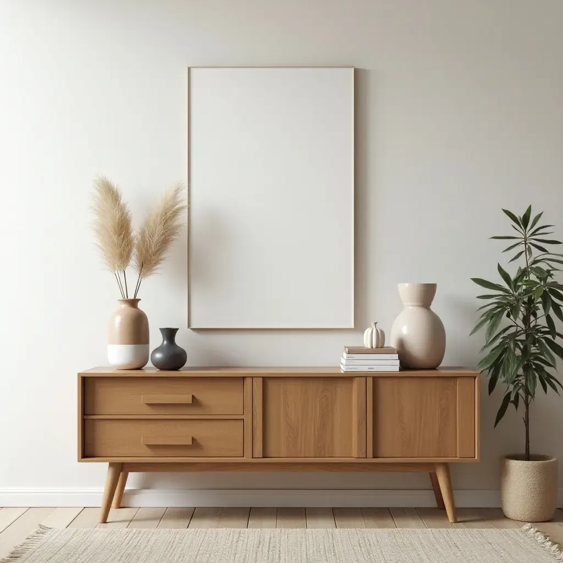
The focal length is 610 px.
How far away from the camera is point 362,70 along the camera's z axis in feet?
9.62

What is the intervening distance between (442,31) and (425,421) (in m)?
1.85

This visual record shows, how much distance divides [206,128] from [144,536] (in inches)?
72.4

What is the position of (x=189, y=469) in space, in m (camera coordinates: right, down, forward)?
(-0.40, 0.83, 2.67)

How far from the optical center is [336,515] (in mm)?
2770

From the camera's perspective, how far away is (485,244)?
2.93m

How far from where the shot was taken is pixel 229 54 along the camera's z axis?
2.93m

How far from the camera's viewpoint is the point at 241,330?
9.59 ft

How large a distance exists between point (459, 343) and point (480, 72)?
1.32 metres

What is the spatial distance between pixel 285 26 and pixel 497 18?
103 centimetres

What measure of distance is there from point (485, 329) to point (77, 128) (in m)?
2.21

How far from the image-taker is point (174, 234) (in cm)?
284

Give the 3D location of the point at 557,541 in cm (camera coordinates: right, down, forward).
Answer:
(113, 106, 247)

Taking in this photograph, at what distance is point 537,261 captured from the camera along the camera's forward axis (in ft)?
8.97

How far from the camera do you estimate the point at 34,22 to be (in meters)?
2.94

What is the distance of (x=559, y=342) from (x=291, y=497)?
1.50 meters

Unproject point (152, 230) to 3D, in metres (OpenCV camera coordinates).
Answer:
(-0.59, -0.23, 2.76)

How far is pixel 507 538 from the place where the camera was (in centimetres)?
246
